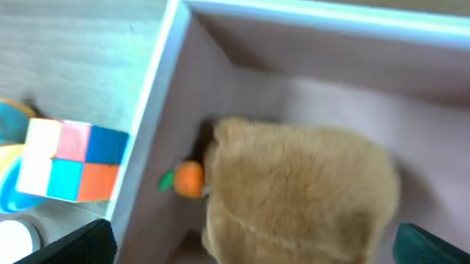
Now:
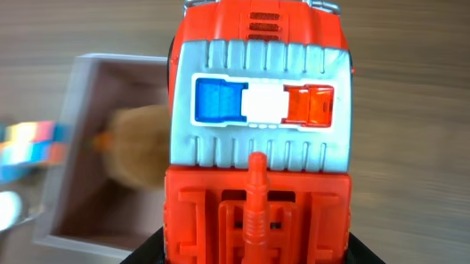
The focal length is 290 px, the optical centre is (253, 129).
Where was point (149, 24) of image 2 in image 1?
out of view
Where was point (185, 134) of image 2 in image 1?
moved
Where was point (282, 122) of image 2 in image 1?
out of view
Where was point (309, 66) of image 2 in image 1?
out of view
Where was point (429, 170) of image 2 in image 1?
out of view
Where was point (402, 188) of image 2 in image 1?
out of view
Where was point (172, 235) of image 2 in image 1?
moved
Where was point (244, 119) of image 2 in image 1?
out of view
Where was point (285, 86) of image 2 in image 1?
out of view
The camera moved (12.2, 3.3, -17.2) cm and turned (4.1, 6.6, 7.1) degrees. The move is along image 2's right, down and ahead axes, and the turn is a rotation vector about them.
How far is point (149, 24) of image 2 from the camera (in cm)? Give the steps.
Match in image 1: out of view, so can't triangulate
Depth ≈ 40.7 cm
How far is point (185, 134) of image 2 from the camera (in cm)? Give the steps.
Match in image 1: it moved, so can't triangulate
Depth ≈ 6.7 cm
